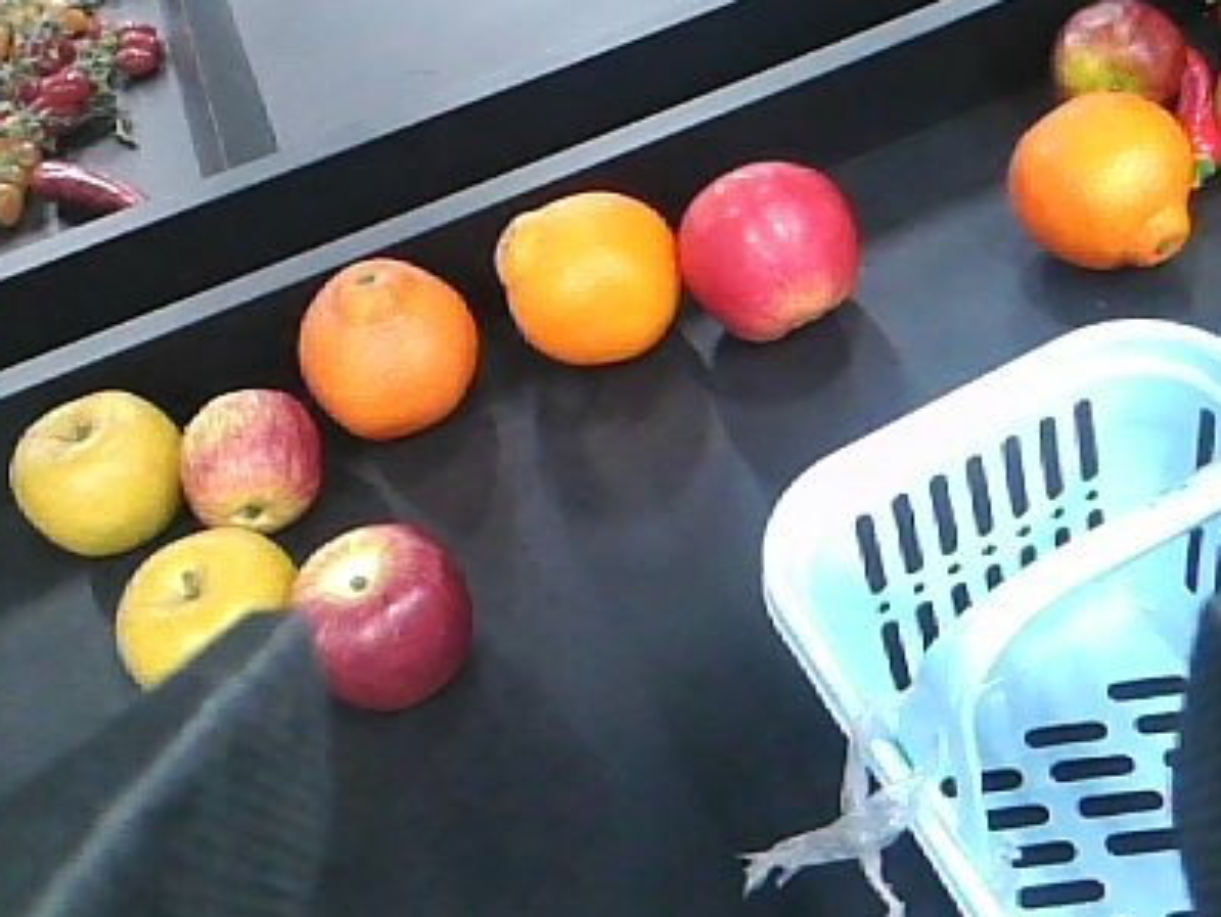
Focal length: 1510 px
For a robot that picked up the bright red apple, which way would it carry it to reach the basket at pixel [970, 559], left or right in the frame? right
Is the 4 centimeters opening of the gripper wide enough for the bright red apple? no
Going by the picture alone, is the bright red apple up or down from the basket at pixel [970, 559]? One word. up
